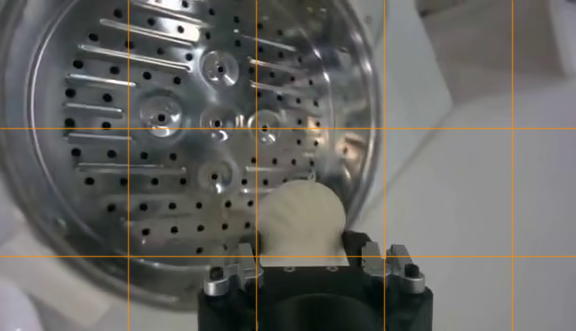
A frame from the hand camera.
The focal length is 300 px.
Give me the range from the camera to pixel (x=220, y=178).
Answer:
31 cm from the camera.
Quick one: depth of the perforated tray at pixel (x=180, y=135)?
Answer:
Roughly 28 cm from the viewpoint.
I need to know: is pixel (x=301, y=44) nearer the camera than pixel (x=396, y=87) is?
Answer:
yes
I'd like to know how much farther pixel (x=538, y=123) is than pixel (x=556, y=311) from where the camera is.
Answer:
Something like 19 cm.
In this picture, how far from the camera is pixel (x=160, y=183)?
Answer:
The depth is 28 cm.
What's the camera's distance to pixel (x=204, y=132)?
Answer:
It's about 30 cm away.
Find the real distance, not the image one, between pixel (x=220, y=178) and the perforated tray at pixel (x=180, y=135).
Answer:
Roughly 6 cm in a straight line.
